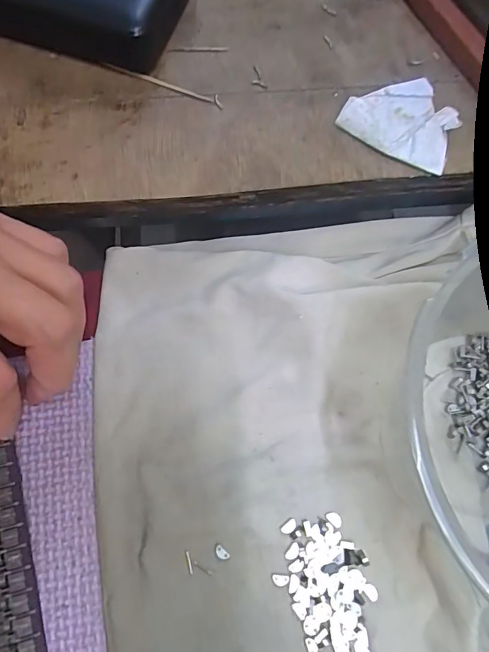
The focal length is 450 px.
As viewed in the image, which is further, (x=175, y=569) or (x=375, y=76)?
(x=375, y=76)

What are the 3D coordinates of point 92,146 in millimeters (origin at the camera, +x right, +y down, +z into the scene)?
(-70, -83, 208)

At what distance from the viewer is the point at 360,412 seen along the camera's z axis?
0.201 m

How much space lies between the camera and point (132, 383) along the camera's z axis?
20.5 centimetres

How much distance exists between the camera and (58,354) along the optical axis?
0.162 m

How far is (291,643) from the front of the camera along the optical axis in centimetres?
17.7

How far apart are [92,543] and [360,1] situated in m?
0.294

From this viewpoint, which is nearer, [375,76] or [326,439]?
[326,439]

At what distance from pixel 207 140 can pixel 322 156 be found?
0.177 ft

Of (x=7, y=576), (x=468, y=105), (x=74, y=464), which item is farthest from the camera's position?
(x=468, y=105)

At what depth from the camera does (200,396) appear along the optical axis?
20.3cm

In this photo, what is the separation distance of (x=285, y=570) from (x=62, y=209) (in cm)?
18.3

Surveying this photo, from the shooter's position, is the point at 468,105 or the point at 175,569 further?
the point at 468,105

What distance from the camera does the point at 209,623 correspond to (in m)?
0.178

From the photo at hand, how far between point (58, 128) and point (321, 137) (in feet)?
0.404

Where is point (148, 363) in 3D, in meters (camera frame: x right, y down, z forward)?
(-0.044, 0.017, 0.208)

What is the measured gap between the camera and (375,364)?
20.5cm

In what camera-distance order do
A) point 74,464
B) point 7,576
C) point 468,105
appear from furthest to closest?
point 468,105, point 74,464, point 7,576

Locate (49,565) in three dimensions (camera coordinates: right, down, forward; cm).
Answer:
(-7.9, 9.8, 18.4)

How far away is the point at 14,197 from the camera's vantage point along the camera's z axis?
0.657ft

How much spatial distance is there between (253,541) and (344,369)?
82mm

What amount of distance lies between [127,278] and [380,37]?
17.6cm

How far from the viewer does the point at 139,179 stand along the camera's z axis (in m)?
0.205
